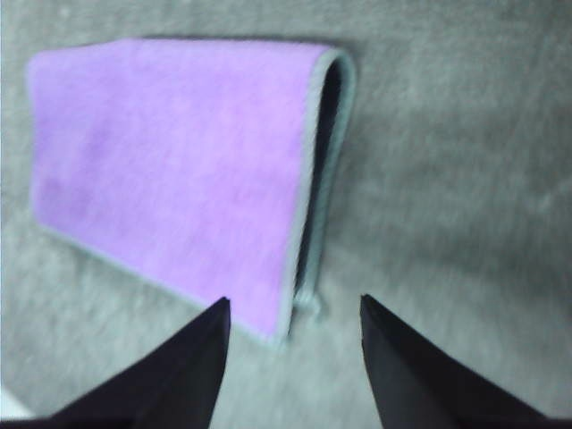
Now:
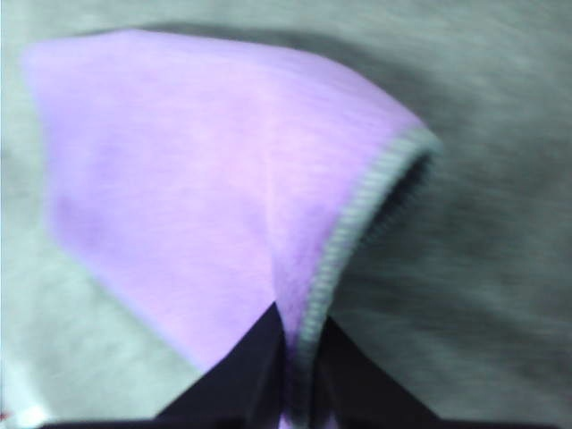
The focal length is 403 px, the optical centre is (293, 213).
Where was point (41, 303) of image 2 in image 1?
[18, 291]
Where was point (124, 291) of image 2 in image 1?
[113, 248]
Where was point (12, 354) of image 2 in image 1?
out of view
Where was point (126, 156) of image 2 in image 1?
[117, 136]
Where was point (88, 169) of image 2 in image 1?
[82, 151]
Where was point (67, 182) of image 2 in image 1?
[59, 166]
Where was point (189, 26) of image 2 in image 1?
[171, 36]
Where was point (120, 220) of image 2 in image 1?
[110, 189]
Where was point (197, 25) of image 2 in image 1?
[178, 35]
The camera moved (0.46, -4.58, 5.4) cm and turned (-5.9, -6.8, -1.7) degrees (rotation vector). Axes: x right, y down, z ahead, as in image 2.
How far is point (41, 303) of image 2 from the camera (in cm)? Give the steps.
Match in image 1: (18, 291)
Lens distortion: small
With the camera's turn undone = (18, 291) rotated by (5.9, 6.8, 1.7) degrees = (85, 238)
Disparity in y = 238 - 303 = -65 px
Pixels from centre = 238 - 213 = 25 px
Depth = (focal length * move down - pixels from centre * move ahead) / disparity = (403 * (-4.58) - 25 * 5.4) / (-65) = (-1845.74 - 135) / (-65) = -1980.74 / (-65) = 30.5 cm
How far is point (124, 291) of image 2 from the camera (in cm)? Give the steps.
Match in image 1: (113, 248)
Lens distortion: small
With the camera's turn undone = (113, 248) rotated by (5.9, 6.8, 1.7) degrees = (168, 201)
Disparity in y = 201 - 291 = -90 px
Pixels from centre = 201 - 213 = -12 px
Depth = (focal length * move down - pixels from centre * move ahead) / disparity = (403 * (-4.58) - (-12) * 5.4) / (-90) = (-1845.74 - (-64.8)) / (-90) = -1780.94 / (-90) = 19.8 cm
